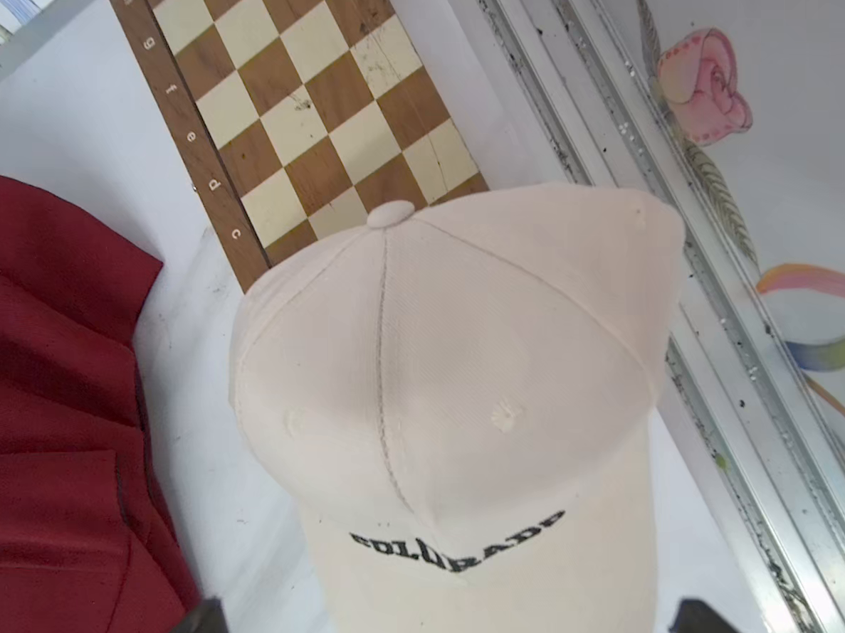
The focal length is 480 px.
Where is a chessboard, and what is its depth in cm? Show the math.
Location: (310, 124)
Edge pixels: (168, 127), (401, 22)
Apparent size = √((401 − 168)² + (127 − 22)²) = 256 px
Physical size ≈ 12.2 cm
Depth = focal length × physical size ÷ apparent size = 480 × 12.2 ÷ 256 = 22.9 cm
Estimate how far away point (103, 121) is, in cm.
27.7
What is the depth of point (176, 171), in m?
0.27
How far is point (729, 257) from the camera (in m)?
0.25
